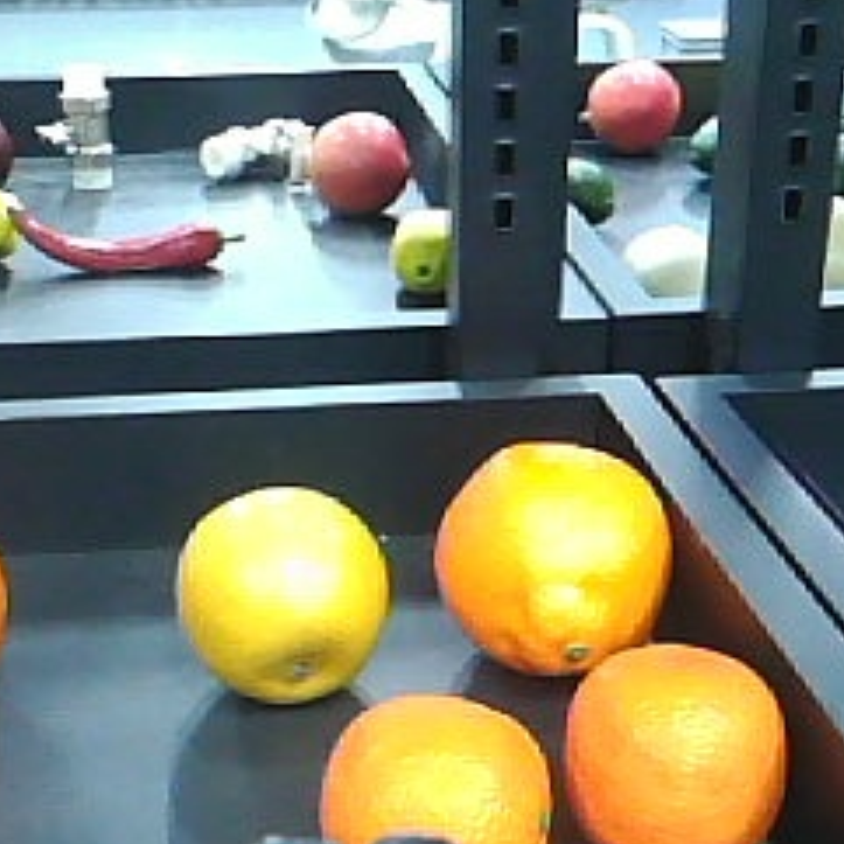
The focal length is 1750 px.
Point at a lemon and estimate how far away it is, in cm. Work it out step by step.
Position in the image: (285, 572)
Opposite edges: (281, 488), (281, 702)
Apparent size = 702 - 488 = 214 px
Physical size ~ 8.1 cm
Distance = focal length * physical size / apparent size = 1750 * 8.1 / 214 = 66.2 cm
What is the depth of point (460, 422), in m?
0.804
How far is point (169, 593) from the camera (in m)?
0.771
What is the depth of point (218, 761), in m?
0.643
